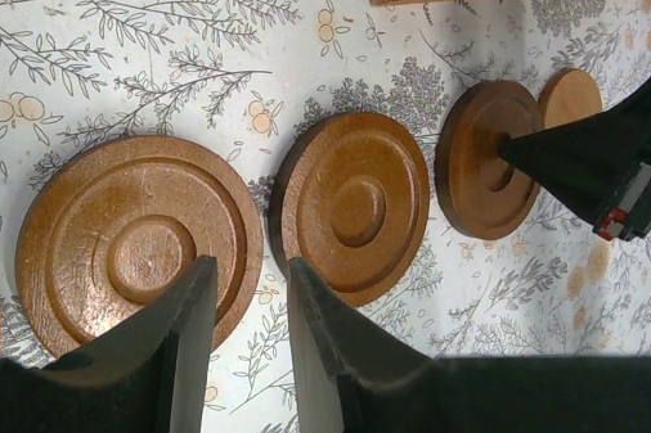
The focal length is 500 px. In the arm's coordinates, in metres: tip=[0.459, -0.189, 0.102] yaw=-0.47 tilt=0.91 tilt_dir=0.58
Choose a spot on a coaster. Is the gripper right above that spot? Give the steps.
Coaster: pixel (351, 192)
Where the gripper would land: (150, 226)
Gap right in the picture ≈ 0.115 m
Gap up in the picture ≈ 0.009 m
Picture right, in the arm's axes = (cos(yaw), sin(yaw)) = (cos(-0.47), sin(-0.47)) = (0.892, -0.453)
Picture up, in the arm's axes = (-sin(yaw), cos(yaw)) = (0.453, 0.892)
Move = gap right × picture right + gap up × picture up = 0.115 × (0.892, -0.453) + 0.009 × (0.453, 0.892) = (0.107, -0.044) m
New position = tip + move = (0.459, -0.189) + (0.107, -0.044) = (0.566, -0.233) m
Length of the move = √(0.107² + (-0.044)²) = 0.116 m
Lined up (within 0.02 m)? 0.116 ≥ 0.02, so no
